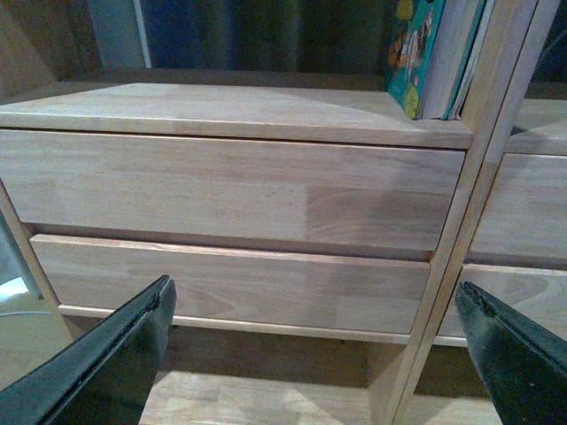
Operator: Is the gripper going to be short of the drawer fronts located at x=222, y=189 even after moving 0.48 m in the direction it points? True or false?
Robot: false
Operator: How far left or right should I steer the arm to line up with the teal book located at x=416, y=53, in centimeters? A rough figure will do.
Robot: About 14 cm right.
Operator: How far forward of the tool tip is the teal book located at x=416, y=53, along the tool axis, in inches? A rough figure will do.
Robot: 14 in in the pointing direction.
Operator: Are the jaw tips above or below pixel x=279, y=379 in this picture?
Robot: In the picture, the jaw tips are above pixel x=279, y=379.
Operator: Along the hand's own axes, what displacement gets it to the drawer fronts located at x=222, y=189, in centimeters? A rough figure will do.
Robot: Move the gripper 8 cm left, 11 cm down and 30 cm forward.
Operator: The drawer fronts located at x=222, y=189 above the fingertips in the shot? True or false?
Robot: True.
